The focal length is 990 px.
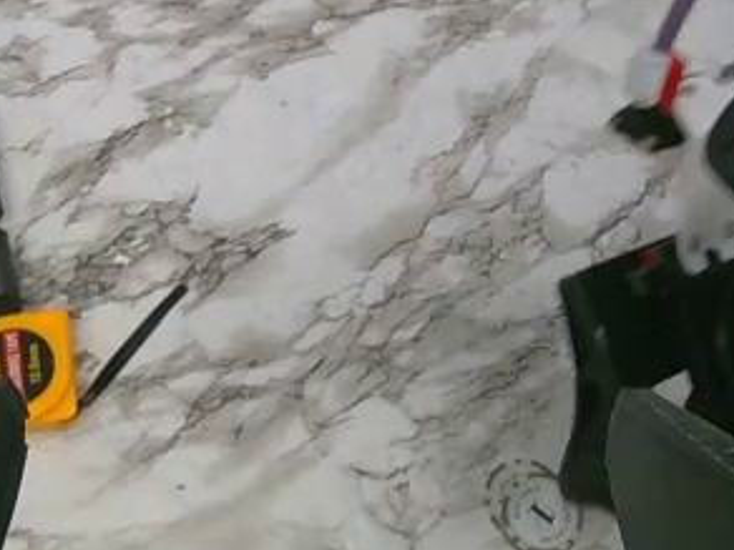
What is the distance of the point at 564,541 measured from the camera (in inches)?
18.86

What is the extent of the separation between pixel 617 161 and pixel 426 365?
0.171m

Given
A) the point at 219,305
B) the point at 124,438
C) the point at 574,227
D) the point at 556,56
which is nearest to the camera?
the point at 124,438

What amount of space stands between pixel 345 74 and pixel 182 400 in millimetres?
216

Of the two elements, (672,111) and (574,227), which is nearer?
(672,111)

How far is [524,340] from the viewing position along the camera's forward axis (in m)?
0.520

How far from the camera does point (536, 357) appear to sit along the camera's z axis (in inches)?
20.36

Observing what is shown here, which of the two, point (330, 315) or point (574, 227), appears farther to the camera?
point (574, 227)

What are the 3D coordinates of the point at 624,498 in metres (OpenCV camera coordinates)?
(0.037, 0.032, 0.142)

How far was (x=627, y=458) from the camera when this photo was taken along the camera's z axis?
0.461ft

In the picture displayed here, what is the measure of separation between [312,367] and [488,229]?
12.6 cm

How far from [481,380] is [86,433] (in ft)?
0.655

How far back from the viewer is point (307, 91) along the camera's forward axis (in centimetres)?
57.0

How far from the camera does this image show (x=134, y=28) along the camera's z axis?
57.7 cm

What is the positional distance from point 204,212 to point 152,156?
0.149ft

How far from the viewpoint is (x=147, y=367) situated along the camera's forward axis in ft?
1.623

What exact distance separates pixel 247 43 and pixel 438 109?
11.9 cm

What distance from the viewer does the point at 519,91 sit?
585mm

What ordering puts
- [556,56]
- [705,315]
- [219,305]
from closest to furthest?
1. [705,315]
2. [219,305]
3. [556,56]

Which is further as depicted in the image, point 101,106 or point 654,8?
point 654,8

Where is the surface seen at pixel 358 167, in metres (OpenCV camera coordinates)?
(-0.005, -0.060, 0.554)

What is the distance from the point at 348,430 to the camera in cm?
49.2

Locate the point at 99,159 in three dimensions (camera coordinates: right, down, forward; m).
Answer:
(-0.147, -0.063, 0.540)
